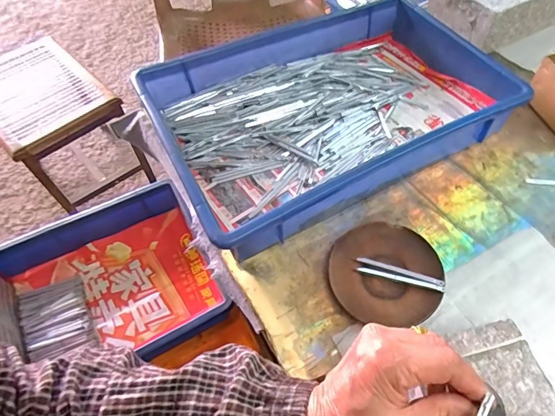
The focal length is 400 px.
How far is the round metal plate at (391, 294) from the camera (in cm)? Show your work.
Edge pixels: (326, 274), (444, 274)
Real size ≈ 12.3 cm
Size in the image = 444 − 326 = 118 px
Distance = focal length × real size ÷ size in the image = 400 × 12.3 ÷ 118 = 41.7 cm
